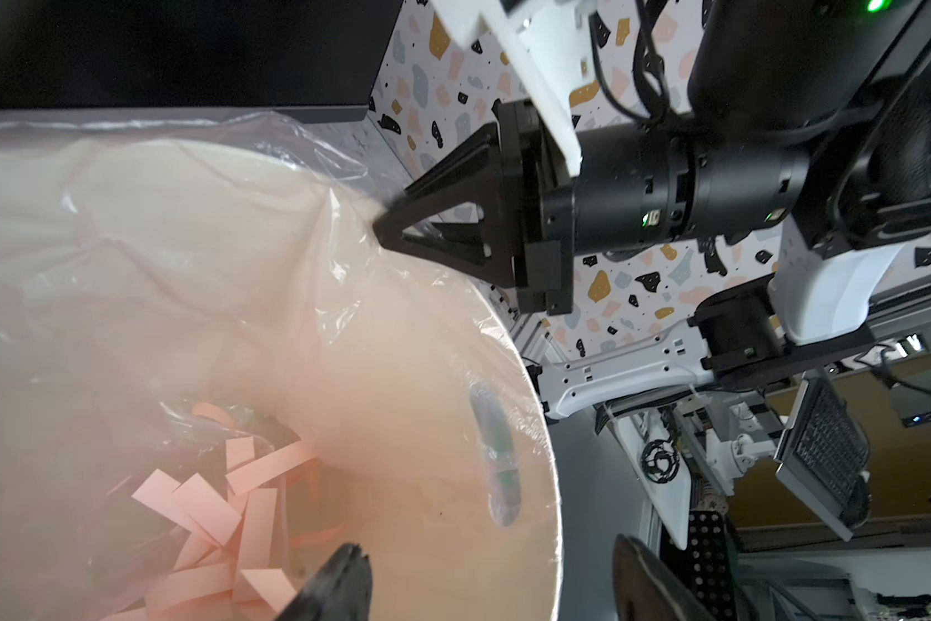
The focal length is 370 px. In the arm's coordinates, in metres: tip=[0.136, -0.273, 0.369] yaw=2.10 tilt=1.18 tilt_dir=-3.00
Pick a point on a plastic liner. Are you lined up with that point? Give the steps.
Plastic liner: at (323, 173)
Going straight down, the gripper lands at: (231, 583)
Error right in the image ~ -0.059 m, ignoring height (the point only appears right of the landing spot because of the viewpoint)
Error up in the image ~ 0.141 m
Image right, in the arm's axes = (cos(yaw), sin(yaw)) = (cos(2.10), sin(2.10)) = (-0.505, 0.863)
Image up, in the arm's axes = (-sin(yaw), cos(yaw)) = (-0.863, -0.505)
Move = error right * image right + error up * image up = -0.059 * (-0.505, 0.863) + 0.141 * (-0.863, -0.505) = (-0.092, -0.122) m
New position = tip + move = (0.136, -0.273) + (-0.092, -0.122) = (0.044, -0.395) m
Distance to move = sqrt((-0.092)**2 + (-0.122)**2) = 0.153 m
Lined up (within 0.02 m)? 0.153 >= 0.02, so no
